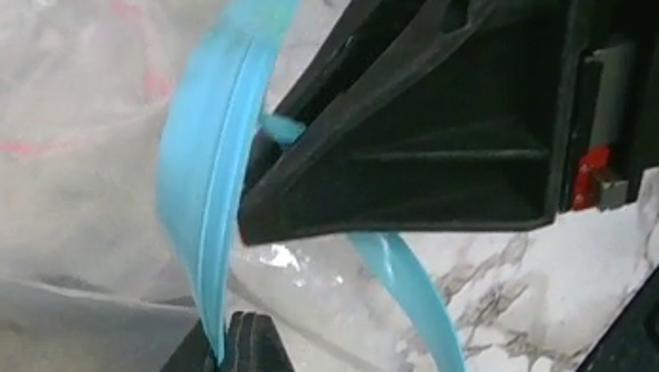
Compute the norm of the vector from pixel (456, 152) to pixel (509, 74). [mm] Digits only.
22
how far is pixel (551, 367) from pixel (344, 152) in real life
[mm] Digits only.
305
Is it the case that pixel (318, 185) lies farther from the camera than pixel (551, 367)? Reply YES or NO.
NO
